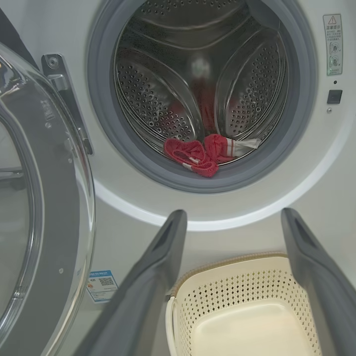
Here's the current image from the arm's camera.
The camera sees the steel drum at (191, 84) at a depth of 0.643 meters.
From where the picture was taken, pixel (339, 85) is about 0.306 meters away.
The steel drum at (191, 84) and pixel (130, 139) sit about 0.345 meters from each other.
